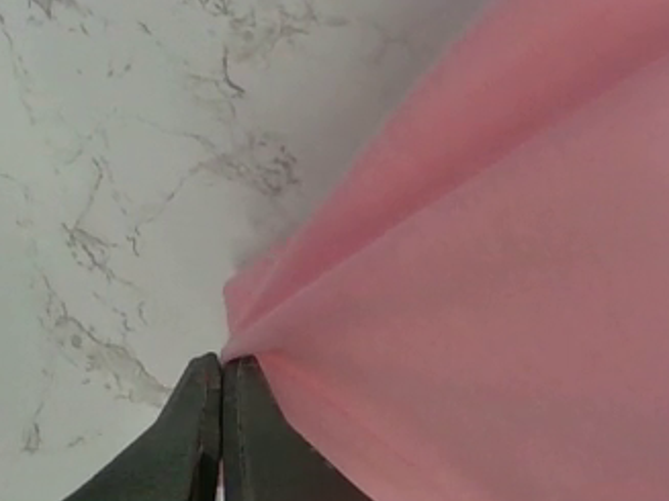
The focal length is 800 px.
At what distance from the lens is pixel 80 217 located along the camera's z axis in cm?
25.3

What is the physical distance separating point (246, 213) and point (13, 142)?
8.5 centimetres

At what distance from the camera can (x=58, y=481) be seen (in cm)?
27.1

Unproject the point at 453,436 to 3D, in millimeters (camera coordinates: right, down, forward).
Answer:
(32, 52, 227)

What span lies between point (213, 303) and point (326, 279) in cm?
4.8

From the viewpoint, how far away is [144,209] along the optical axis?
246 millimetres

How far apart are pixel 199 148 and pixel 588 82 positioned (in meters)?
0.108

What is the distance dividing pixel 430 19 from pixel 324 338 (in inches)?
3.51

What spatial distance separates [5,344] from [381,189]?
14.8 cm

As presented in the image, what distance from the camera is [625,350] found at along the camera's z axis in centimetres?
21.1

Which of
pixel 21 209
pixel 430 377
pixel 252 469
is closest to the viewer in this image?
pixel 252 469

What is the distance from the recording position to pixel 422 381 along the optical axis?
0.223m

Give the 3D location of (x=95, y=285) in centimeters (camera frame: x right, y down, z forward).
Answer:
(-7.8, 1.1, 25.5)

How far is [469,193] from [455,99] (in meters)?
0.024

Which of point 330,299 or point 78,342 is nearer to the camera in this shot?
point 330,299

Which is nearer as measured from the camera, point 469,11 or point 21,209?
point 469,11

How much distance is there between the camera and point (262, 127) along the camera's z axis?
0.233 meters

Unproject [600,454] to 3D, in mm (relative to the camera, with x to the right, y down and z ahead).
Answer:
(69, 54, 219)

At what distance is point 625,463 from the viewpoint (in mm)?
218

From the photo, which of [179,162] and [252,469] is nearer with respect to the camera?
[252,469]

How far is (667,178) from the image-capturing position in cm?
20.0

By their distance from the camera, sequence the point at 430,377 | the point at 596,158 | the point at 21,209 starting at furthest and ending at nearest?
the point at 21,209 → the point at 430,377 → the point at 596,158

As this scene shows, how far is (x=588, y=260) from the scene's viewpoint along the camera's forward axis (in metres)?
0.208
